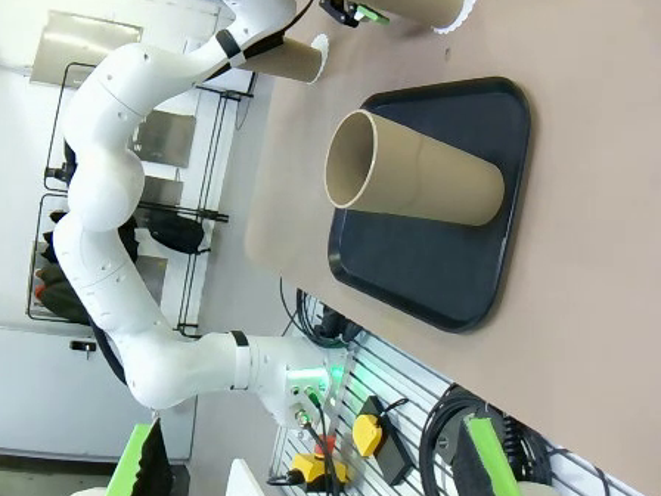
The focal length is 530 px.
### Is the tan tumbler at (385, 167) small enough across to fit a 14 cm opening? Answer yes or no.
yes

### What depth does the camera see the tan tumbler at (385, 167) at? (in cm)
41.4 cm

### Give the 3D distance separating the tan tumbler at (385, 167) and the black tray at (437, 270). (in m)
0.193 m

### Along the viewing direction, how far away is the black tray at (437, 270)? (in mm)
570 mm

